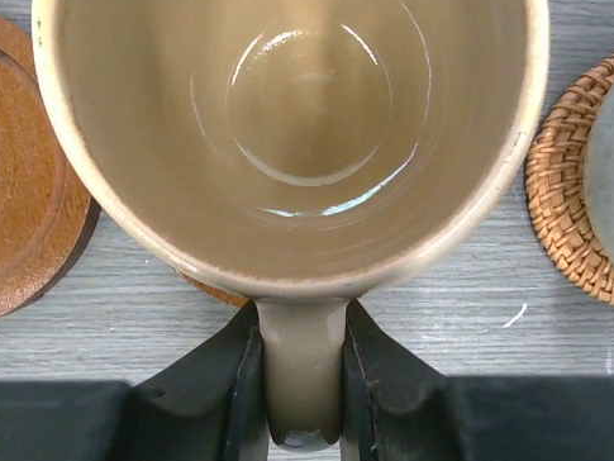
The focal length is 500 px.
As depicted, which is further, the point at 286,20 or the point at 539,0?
the point at 286,20

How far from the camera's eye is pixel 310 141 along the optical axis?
15.8 cm

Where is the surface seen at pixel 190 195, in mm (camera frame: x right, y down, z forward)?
(-27, -8, 117)

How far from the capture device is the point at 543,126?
0.594 ft

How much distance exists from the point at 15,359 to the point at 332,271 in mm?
146

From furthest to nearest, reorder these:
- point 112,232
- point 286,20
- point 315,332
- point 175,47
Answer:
1. point 112,232
2. point 286,20
3. point 175,47
4. point 315,332

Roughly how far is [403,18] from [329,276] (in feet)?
0.259

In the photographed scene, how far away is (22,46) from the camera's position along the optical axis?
164 mm

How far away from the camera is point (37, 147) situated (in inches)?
6.58

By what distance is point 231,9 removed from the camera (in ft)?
0.447

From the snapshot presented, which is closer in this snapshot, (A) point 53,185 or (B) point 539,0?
(B) point 539,0

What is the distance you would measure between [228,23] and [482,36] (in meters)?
0.071

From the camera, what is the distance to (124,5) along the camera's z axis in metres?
0.103

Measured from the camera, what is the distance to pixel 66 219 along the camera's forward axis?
168mm

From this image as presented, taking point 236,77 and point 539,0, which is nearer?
point 539,0

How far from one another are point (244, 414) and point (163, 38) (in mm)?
88

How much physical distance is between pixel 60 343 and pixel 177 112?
104 mm

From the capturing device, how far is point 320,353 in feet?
0.339

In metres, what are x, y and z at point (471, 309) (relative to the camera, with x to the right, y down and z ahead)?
(0.062, 0.030, 0.186)

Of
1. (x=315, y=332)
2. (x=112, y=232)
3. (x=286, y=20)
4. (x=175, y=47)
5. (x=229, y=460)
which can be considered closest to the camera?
(x=229, y=460)

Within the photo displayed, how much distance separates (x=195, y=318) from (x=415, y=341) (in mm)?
82

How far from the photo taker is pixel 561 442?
31 mm

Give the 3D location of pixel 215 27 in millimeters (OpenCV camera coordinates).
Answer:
(-25, -55, 136)
